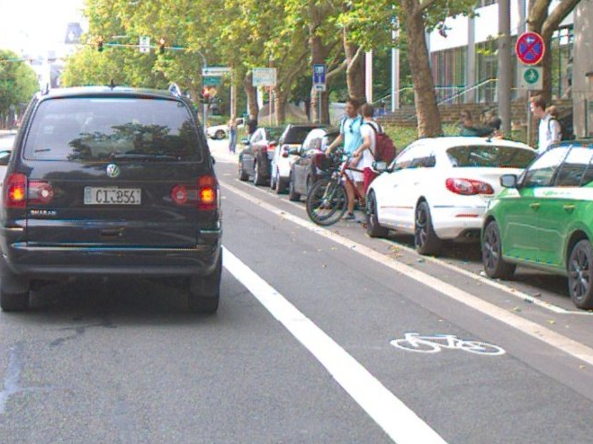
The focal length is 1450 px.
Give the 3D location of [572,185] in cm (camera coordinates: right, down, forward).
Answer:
(257, -34, 1407)

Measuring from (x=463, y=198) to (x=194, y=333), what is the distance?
760 centimetres

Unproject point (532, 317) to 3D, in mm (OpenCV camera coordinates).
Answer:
(1913, 735, 12326)

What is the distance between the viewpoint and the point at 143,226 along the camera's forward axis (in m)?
10.5

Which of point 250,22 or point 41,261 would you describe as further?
point 250,22

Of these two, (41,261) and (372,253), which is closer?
(41,261)

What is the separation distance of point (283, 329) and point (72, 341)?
5.49ft

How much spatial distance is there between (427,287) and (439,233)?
11.9 ft

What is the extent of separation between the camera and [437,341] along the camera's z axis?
10.6m

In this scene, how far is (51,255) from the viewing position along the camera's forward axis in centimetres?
1028

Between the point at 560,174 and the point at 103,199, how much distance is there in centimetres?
546

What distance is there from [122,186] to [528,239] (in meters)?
5.54

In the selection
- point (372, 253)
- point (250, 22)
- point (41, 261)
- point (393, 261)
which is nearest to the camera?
point (41, 261)

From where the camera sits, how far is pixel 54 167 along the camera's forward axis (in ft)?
34.0

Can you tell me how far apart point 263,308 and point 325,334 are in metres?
1.39

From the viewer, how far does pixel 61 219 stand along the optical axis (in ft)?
34.1

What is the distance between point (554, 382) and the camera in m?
9.14

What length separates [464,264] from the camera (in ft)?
55.4

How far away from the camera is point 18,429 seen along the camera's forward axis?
706 centimetres

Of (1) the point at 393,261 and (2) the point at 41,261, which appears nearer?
(2) the point at 41,261

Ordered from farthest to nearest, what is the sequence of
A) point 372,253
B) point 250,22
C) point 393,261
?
point 250,22 > point 372,253 > point 393,261

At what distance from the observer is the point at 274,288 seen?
1346cm

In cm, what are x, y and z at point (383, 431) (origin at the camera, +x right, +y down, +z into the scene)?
(42, 99, 740)
